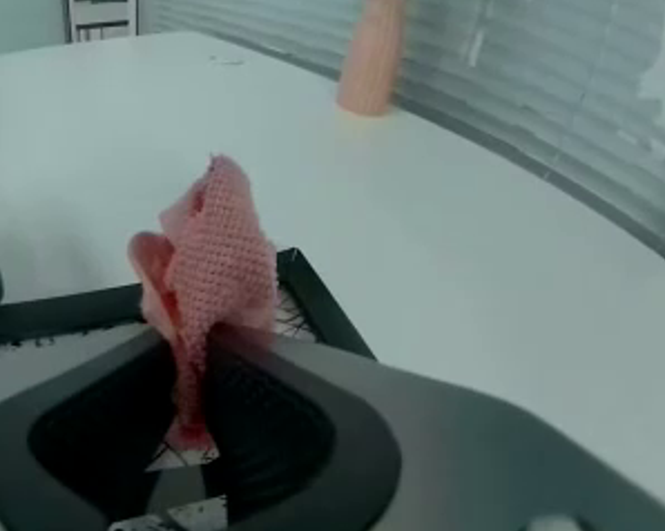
**Question:** camera to point <34, 282> distance pls
Measure in cm.
**Answer:** 11.2

**Question:** How far into the scene is point <43, 10>, counting from the camera (cm)?
**Answer:** 80.4

**Question:** What's the camera depth reading for point <335, 103> (cm)?
**Answer:** 34.0

**Question:** Is point <344, 253> more remote from the camera than point <436, 41>?
**Answer:** Nope

**Question:** Compute the depth of point <99, 179> in camera coordinates. Measure in cm.
**Answer:** 16.5

**Question:** Checking: how far is point <483, 74> from my camera right now (cm)?
**Answer:** 33.6

